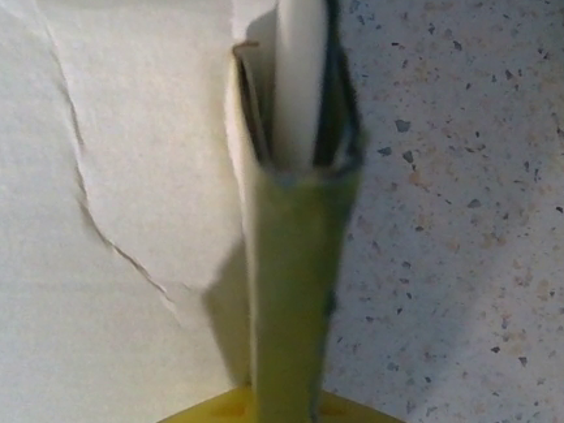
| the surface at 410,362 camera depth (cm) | 13.6 |
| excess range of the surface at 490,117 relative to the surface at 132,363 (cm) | 2.2 |
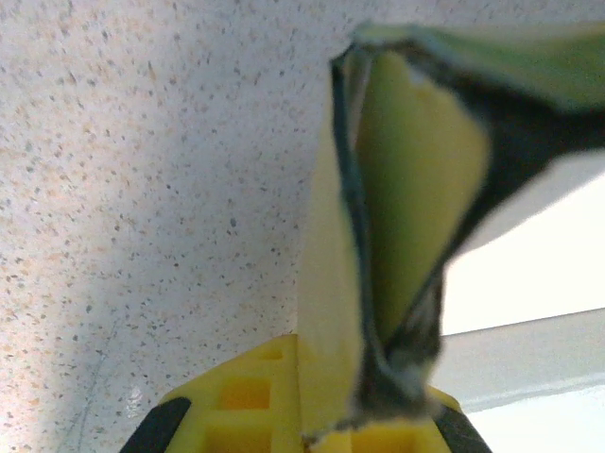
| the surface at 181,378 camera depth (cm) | 22.5 |
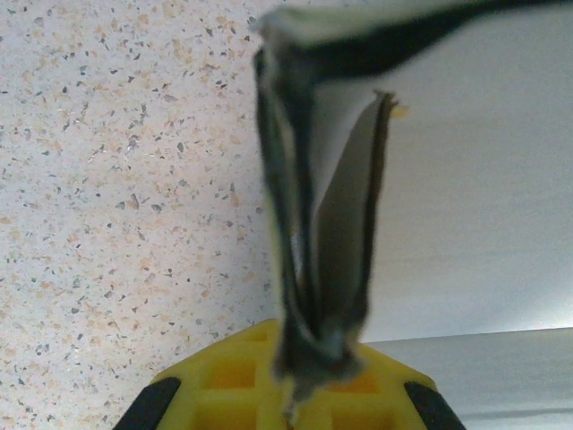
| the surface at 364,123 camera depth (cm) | 14.0 |
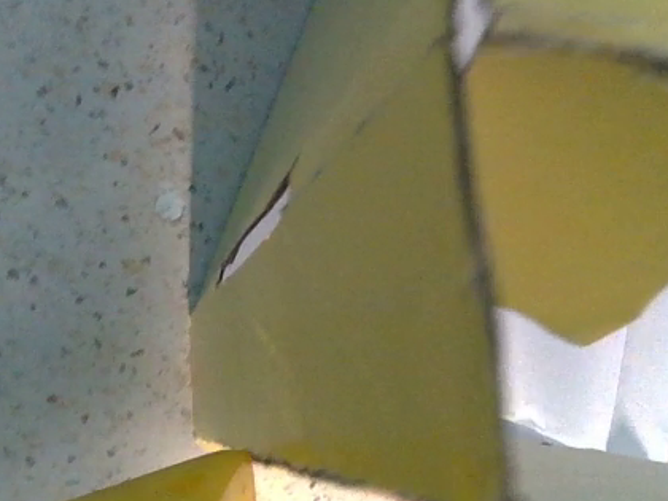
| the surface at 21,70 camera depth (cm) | 15.0 |
